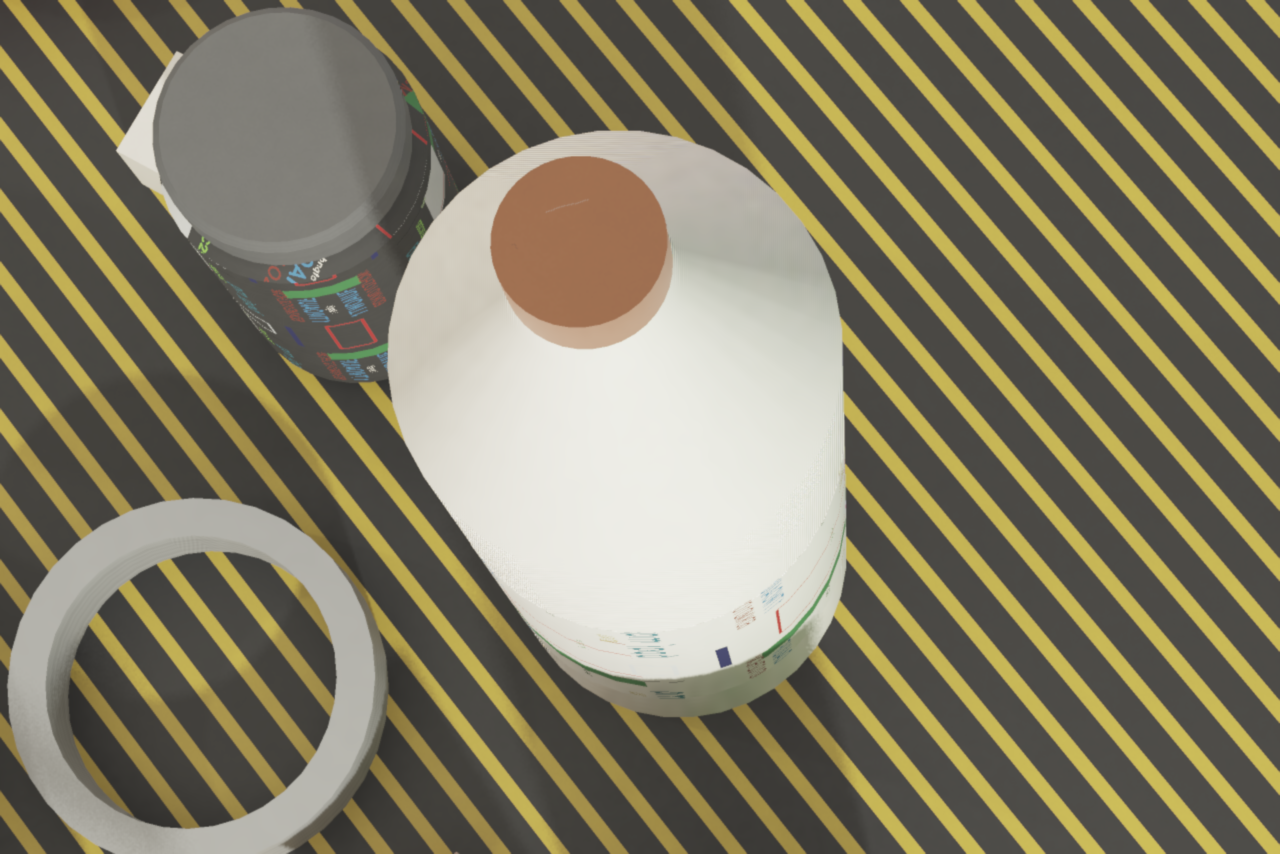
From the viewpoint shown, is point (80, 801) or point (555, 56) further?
point (555, 56)

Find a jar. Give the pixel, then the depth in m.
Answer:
(301, 180), 0.722 m

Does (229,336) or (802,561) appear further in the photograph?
(229,336)

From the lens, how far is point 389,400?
84.5 centimetres

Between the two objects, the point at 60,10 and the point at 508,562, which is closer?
the point at 508,562

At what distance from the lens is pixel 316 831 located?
0.82m

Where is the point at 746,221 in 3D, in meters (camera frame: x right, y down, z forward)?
(0.020, -0.038, 0.586)

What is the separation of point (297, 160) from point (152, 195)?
15.0 cm

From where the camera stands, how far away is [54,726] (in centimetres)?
81.3

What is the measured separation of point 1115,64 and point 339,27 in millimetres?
234

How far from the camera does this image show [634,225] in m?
0.53

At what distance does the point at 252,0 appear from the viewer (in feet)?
2.86

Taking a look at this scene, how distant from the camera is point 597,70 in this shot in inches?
33.89

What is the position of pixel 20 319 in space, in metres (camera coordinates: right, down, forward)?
(-0.169, -0.029, 0.857)

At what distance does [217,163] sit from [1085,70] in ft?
0.84

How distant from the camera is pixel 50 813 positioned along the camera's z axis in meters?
0.83

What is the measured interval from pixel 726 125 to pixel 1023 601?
0.15m

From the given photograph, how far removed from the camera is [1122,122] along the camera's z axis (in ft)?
2.78
